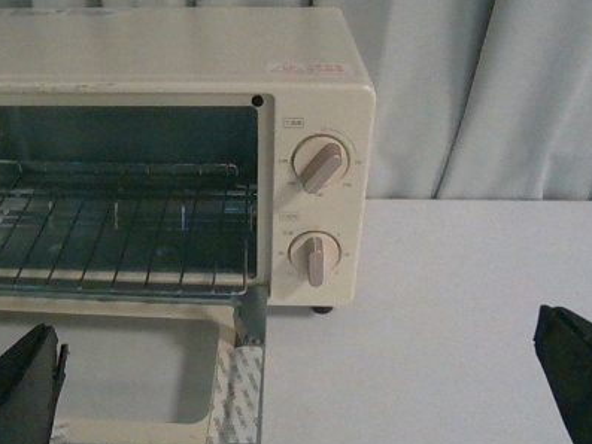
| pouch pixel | Not visible. |
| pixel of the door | [88, 386] |
